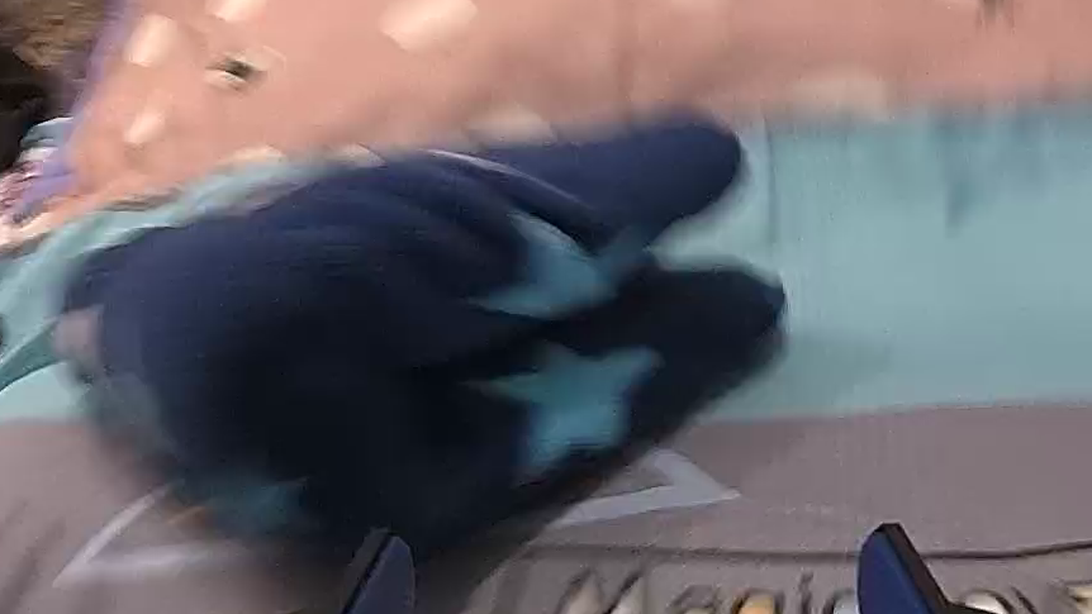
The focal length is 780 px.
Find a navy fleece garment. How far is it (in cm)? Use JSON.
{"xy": [422, 344], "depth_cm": 19.2}
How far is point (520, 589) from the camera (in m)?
0.200
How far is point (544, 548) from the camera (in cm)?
21.0
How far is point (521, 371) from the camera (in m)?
0.218
